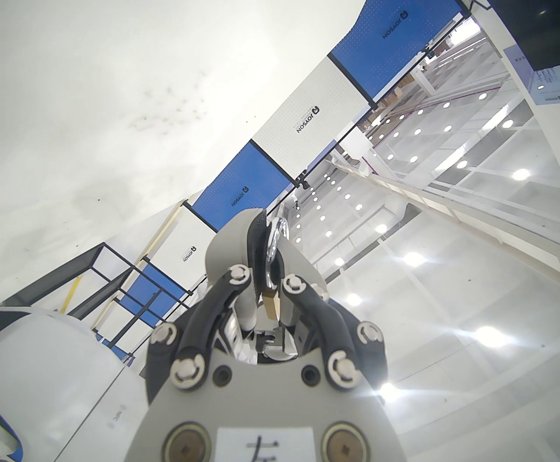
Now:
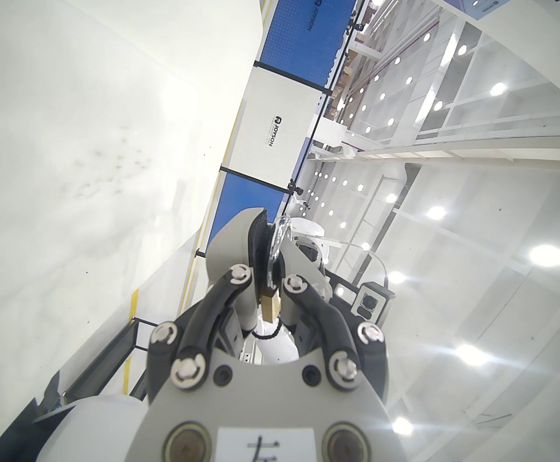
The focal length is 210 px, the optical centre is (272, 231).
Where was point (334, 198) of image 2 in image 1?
[331, 206]
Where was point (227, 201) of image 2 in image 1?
[235, 167]
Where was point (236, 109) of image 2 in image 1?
[293, 89]
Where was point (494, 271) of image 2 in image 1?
[439, 329]
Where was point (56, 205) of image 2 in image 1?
[108, 129]
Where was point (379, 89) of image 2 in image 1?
[417, 124]
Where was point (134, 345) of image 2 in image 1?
[90, 266]
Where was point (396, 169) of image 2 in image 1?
[397, 204]
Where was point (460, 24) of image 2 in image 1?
[518, 99]
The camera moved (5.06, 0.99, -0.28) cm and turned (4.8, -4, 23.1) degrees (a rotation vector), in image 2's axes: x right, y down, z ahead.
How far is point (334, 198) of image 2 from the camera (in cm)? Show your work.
Same point in image 1: (331, 206)
Lens distortion: small
Corrected for the turn = (331, 206) rotated by (-4.8, 4, -23.1) degrees = (335, 199)
Disparity in x = 335 − 334 = 1 px, too small to triangulate
Depth by eye ≈ 1160.6 cm
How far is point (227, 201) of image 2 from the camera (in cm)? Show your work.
Same point in image 1: (235, 167)
Lens distortion: small
Corrected for the turn = (235, 167) rotated by (-4.8, 4, -23.1) degrees = (232, 202)
Disparity in x = 232 − 227 = 5 px, too small to triangulate
Depth by eye ≈ 341.7 cm
